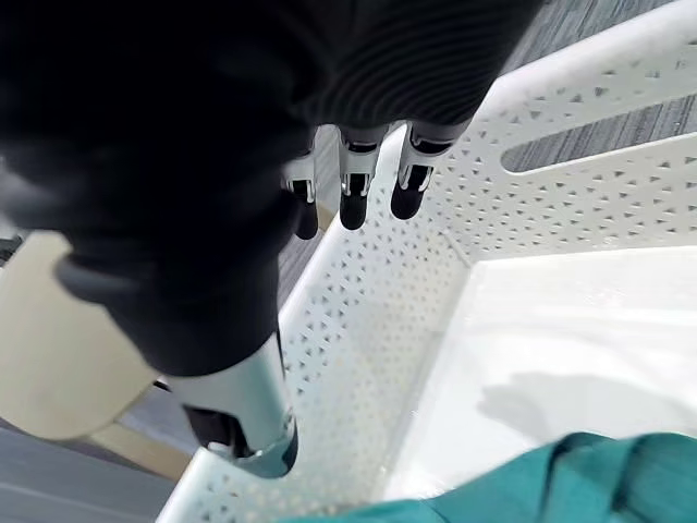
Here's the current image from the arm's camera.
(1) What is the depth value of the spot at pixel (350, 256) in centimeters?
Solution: Looks like 26.8 cm.
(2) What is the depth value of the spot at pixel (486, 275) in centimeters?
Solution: Looks like 30.7 cm.
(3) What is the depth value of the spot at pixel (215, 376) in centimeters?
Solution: Looks like 6.6 cm.
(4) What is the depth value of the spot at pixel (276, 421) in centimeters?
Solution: Looks like 8.1 cm.
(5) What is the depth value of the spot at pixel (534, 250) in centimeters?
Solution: Looks like 27.6 cm.
